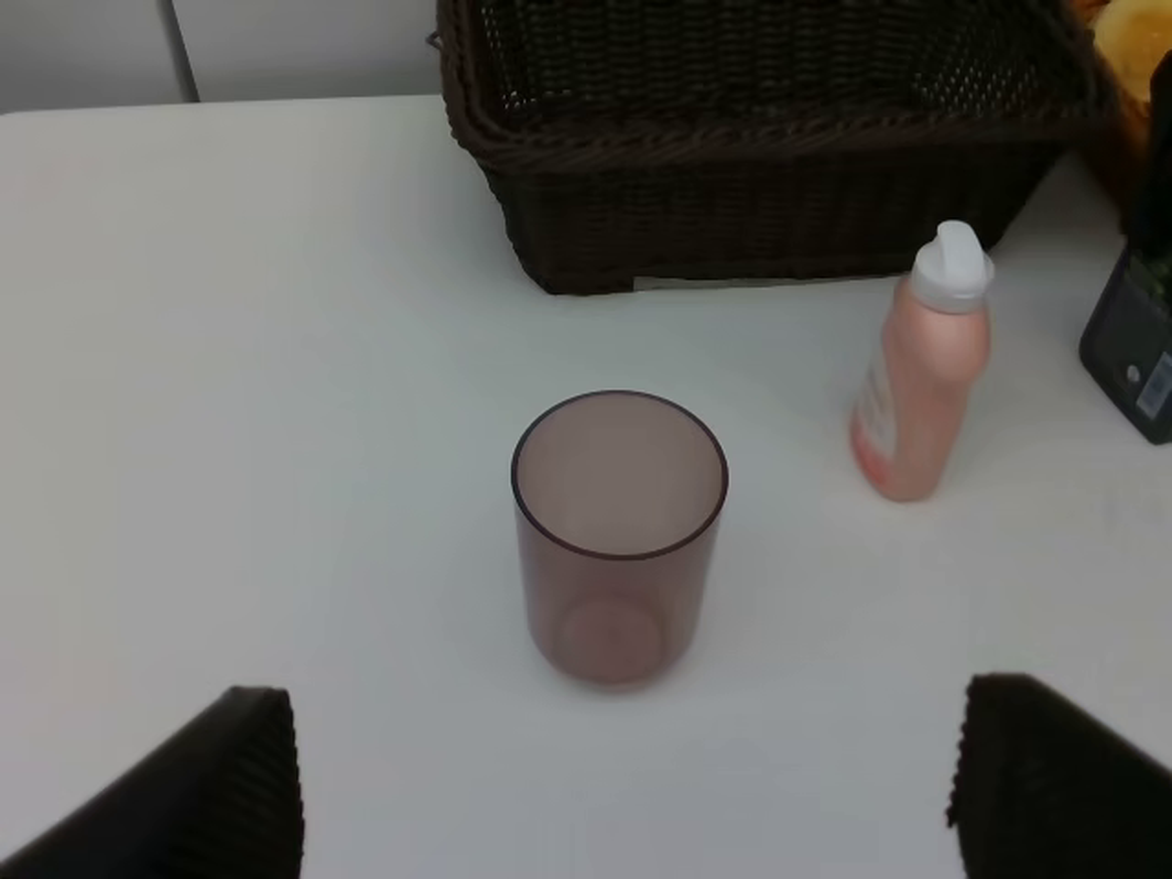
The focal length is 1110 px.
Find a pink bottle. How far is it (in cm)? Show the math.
Location: (920, 376)
Edge pixels: (880, 344), (976, 379)
Apparent span = √((976 − 880)² + (379 − 344)²) = 102 px
Physical span ≈ 4.0 cm
Distance = focal length × physical span / apparent span = 1110 × 4.0 / 102 = 43.5 cm
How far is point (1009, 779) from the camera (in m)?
0.11
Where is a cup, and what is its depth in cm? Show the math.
Location: (618, 531)
Edge pixels: (619, 390), (619, 689)
Apparent span = 689 − 390 = 299 px
Physical span ≈ 10.9 cm
Distance = focal length × physical span / apparent span = 1110 × 10.9 / 299 = 40.5 cm
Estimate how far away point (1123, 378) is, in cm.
50.2
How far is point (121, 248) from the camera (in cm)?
56.5
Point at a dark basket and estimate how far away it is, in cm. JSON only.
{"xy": [770, 174], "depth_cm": 49.1}
